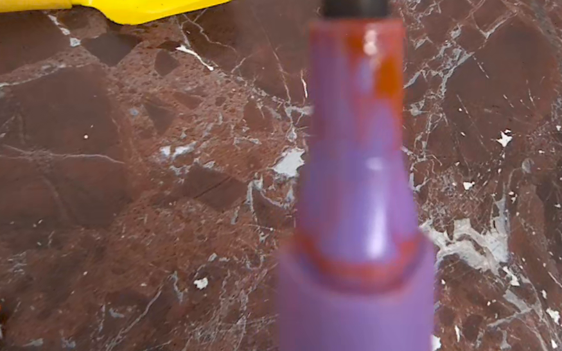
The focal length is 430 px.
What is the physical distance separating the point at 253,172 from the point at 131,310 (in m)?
0.088

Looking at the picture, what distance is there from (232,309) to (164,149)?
9.3 centimetres

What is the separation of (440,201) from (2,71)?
269 millimetres

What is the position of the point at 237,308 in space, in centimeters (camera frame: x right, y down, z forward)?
(-2.0, 6.2, 24.0)

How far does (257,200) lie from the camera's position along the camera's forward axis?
0.261 m

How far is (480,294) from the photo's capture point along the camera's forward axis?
0.827 ft

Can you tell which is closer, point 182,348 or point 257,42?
point 182,348

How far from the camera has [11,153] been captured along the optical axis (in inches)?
10.19

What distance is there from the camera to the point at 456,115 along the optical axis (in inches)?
11.60

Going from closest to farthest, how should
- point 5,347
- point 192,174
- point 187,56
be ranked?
point 5,347, point 192,174, point 187,56

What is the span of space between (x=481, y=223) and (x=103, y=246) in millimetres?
217

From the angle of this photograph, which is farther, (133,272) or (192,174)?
(192,174)

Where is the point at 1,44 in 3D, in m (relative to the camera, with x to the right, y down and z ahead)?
(-0.161, -0.075, 0.281)

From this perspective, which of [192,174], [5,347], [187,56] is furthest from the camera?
[187,56]

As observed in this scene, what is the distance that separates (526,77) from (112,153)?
0.298 m

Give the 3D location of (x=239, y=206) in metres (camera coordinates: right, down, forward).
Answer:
(-0.021, 0.015, 0.259)

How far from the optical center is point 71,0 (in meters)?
0.285

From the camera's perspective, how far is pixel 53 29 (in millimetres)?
288

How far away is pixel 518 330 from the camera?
0.810 feet

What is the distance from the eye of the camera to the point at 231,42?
298 millimetres

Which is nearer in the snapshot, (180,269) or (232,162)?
(180,269)

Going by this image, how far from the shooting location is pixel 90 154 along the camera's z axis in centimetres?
26.2

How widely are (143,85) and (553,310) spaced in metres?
0.283
